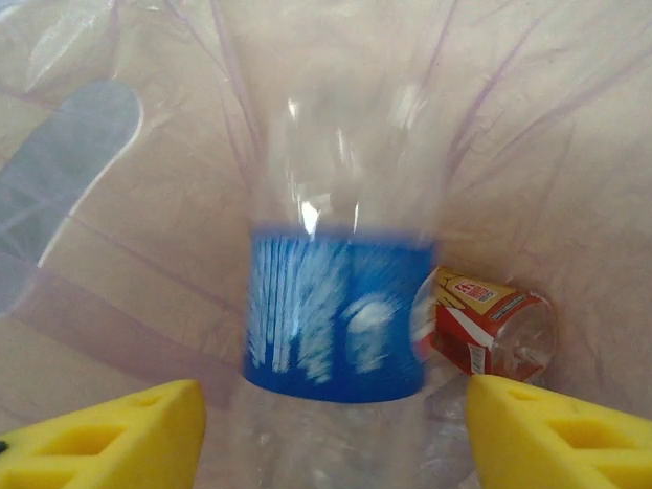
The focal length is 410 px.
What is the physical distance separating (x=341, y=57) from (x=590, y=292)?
6.98 inches

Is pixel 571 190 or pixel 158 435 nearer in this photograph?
pixel 158 435

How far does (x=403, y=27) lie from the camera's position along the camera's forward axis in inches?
6.59

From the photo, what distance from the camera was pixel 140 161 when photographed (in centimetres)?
16.3

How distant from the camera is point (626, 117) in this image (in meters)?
0.16

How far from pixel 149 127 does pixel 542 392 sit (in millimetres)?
156

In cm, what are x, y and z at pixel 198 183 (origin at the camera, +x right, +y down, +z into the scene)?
(-6.0, -2.8, 19.1)

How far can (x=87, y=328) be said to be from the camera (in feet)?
0.52

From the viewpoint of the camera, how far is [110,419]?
72mm

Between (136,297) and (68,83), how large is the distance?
89mm

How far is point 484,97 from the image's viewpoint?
0.19m

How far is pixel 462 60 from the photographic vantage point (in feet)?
0.58

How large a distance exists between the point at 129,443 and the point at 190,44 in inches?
5.37

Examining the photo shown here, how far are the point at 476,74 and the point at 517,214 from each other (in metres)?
0.09

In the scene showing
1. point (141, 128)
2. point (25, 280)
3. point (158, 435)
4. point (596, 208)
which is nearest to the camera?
point (158, 435)

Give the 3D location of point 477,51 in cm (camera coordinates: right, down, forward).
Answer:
(6.4, -8.2, 17.1)

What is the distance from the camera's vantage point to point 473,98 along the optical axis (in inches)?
7.53

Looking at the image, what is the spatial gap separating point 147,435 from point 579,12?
0.604 ft

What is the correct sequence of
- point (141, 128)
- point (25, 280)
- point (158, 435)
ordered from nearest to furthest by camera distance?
point (158, 435), point (25, 280), point (141, 128)

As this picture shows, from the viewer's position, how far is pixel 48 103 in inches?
5.02

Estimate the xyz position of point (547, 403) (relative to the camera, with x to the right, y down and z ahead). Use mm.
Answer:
(41, 30, 75)

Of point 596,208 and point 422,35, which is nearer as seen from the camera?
point 422,35

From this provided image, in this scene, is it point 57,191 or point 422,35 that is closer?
point 57,191
